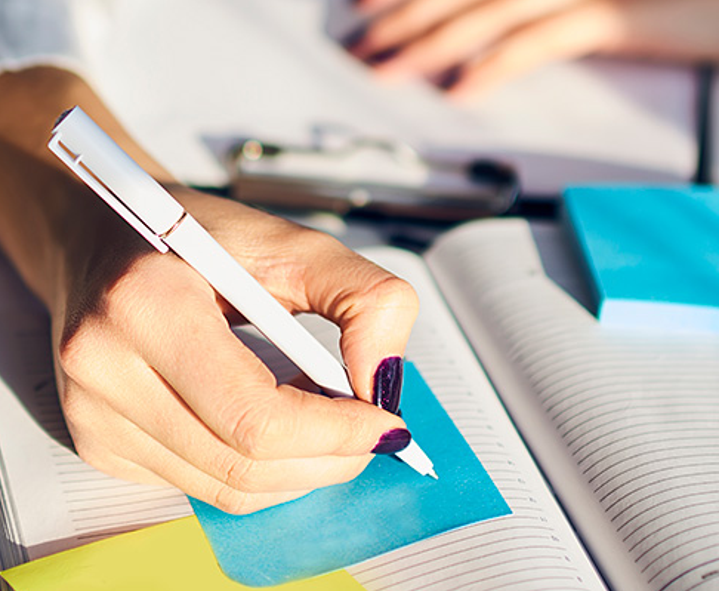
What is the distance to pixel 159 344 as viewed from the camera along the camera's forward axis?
454 mm

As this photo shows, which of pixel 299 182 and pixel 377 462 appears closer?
pixel 377 462

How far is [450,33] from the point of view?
30.6 inches

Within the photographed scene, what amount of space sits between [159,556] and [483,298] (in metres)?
0.20

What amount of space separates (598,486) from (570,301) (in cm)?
11

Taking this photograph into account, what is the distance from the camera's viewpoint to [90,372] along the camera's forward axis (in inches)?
18.0

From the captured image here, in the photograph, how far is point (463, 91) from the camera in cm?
76

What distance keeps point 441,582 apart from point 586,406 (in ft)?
0.35

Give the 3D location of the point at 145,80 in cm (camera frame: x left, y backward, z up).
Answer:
(13, -74, 13)

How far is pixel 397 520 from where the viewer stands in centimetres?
45

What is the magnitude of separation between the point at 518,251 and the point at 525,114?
7.5 inches

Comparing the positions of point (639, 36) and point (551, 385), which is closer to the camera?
point (551, 385)

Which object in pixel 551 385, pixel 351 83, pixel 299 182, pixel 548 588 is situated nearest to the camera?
pixel 548 588

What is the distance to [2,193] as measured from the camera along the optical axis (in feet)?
2.00

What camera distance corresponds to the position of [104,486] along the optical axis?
0.48m

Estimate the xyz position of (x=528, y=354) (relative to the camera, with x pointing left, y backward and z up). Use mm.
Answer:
(-74, -525, -25)

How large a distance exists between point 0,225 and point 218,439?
0.22m

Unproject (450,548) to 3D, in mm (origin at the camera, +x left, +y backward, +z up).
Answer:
(-33, -439, -89)

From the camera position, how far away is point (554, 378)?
1.67ft

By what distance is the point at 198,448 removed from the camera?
449 millimetres

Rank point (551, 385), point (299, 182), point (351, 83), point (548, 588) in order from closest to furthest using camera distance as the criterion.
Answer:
point (548, 588)
point (551, 385)
point (299, 182)
point (351, 83)

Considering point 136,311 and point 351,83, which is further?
point 351,83

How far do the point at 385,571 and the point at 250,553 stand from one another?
49 millimetres
